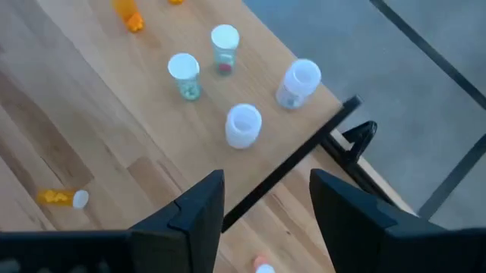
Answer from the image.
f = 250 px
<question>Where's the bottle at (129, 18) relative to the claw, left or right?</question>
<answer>left</answer>
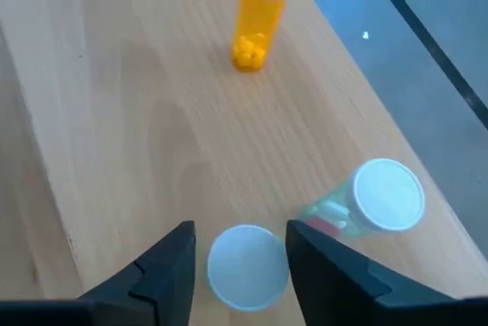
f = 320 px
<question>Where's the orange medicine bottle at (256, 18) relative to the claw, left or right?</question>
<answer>right</answer>
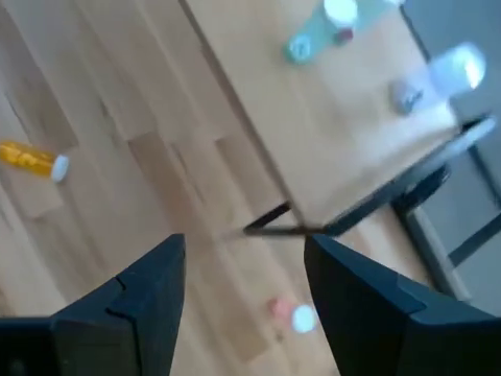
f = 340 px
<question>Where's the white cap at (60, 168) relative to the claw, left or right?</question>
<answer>left</answer>
